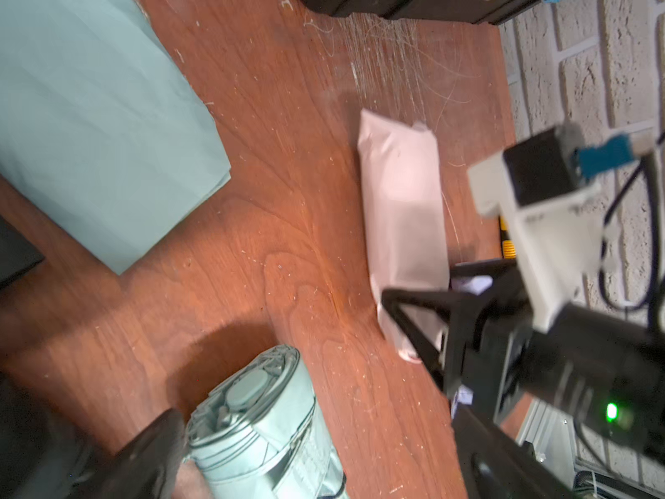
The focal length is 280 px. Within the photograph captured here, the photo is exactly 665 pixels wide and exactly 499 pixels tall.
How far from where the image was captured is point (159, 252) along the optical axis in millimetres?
138

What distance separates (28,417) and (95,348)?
3.3 centimetres

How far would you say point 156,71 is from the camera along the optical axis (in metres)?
0.129

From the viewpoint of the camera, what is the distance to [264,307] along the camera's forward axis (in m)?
0.174

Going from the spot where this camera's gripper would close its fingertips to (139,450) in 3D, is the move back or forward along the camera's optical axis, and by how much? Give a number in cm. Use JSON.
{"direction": "back", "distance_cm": 2.3}

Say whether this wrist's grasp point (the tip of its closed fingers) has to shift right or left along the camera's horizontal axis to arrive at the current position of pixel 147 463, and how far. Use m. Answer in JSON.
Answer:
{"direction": "left", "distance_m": 0.045}

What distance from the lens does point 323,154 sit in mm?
208

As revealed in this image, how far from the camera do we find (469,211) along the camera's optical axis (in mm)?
350

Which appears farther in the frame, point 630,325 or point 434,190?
point 434,190

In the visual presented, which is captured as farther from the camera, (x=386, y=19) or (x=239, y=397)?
(x=386, y=19)

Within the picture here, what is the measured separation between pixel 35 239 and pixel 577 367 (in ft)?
0.872

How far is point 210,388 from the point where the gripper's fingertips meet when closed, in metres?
0.088

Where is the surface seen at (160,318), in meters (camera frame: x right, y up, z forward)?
(-0.087, -0.033, 0.137)

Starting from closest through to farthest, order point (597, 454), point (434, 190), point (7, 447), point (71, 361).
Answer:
point (7, 447) → point (71, 361) → point (434, 190) → point (597, 454)

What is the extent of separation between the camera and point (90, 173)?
0.110 metres

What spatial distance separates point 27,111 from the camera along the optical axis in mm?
99

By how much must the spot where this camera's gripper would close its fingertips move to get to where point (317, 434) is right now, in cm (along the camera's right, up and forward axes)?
(-0.5, -4.4, 6.1)

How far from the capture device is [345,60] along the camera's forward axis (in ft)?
0.741

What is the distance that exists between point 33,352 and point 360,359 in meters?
0.191

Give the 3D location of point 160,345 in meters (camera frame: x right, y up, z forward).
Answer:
(-0.087, -0.045, 0.137)

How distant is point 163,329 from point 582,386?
0.729ft

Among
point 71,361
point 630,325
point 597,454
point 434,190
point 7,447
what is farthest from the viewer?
point 597,454

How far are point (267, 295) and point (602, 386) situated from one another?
0.186 metres

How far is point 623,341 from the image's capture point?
14.3 cm

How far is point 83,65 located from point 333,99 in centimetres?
15.0

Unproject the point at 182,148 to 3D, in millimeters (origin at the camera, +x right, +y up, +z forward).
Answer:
(-73, 46, 133)
